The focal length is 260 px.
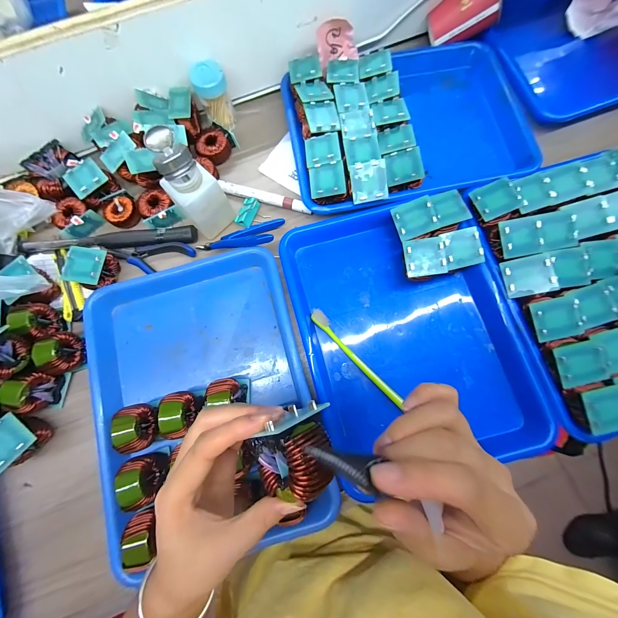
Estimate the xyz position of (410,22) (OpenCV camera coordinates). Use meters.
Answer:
(0.162, -0.460, 0.419)

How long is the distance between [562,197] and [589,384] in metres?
0.229

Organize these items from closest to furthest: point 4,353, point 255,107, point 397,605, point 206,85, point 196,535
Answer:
point 196,535 → point 397,605 → point 4,353 → point 206,85 → point 255,107

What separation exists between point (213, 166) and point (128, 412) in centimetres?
33.8

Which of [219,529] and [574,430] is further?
[574,430]

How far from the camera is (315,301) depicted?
0.348m

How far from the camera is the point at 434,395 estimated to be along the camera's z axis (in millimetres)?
151

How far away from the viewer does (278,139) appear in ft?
1.351

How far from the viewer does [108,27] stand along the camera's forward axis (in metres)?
0.298

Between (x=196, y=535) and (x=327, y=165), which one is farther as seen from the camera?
(x=327, y=165)

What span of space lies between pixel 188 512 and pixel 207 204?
0.992 feet

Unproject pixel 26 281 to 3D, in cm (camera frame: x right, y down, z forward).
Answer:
(-33.8, -3.3, 31.2)

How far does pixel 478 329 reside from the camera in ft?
1.100

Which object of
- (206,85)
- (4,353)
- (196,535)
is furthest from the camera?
(206,85)

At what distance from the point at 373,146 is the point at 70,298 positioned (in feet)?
1.485

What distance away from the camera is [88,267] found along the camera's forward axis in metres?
0.323

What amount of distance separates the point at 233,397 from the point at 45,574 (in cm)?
30.2

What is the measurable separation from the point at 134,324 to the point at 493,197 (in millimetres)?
492

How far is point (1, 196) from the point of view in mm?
331

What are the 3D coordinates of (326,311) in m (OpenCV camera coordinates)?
(0.023, 0.004, 0.345)

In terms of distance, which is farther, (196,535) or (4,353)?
(4,353)

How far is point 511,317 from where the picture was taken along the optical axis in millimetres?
317

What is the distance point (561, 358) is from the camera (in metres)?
0.284
